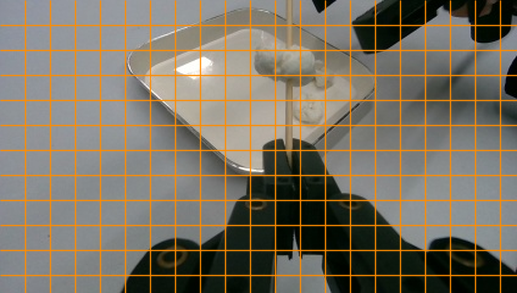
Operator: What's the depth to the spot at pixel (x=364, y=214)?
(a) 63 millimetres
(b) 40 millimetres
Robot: a
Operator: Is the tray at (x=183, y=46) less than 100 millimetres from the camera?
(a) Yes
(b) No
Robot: b
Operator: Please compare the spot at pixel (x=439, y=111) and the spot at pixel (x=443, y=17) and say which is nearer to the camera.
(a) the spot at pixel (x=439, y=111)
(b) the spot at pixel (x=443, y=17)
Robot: a
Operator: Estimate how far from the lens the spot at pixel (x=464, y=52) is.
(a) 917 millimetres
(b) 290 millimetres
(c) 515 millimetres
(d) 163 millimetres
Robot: b
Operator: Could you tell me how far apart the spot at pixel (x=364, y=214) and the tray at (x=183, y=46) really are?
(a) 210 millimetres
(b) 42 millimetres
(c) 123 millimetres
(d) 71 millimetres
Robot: a
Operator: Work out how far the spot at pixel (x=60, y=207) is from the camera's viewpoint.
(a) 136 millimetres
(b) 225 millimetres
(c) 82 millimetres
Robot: a
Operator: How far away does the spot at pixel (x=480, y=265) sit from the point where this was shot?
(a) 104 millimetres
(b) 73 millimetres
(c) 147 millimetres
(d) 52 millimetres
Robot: d
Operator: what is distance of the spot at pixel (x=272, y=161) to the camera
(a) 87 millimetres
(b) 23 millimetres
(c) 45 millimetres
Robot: a
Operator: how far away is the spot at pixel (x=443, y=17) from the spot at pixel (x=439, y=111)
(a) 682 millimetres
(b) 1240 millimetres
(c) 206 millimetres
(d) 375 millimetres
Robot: c
